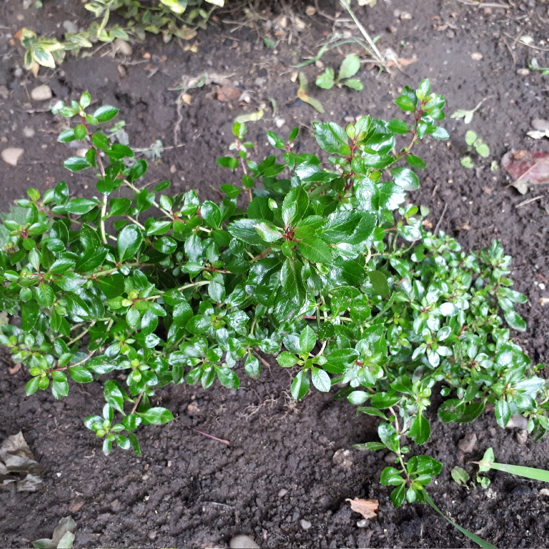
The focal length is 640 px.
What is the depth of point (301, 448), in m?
0.573
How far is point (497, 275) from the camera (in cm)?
59.2
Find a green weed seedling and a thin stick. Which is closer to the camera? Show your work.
Green weed seedling: pixel (342, 75), depth ≈ 76.7 cm
Thin stick: pixel (206, 434), depth ≈ 57.7 cm
Depths: 57.7 < 76.7
Closer to the camera: thin stick
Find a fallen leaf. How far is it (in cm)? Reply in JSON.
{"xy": [364, 507], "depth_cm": 54.4}
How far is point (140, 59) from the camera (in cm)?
79.3
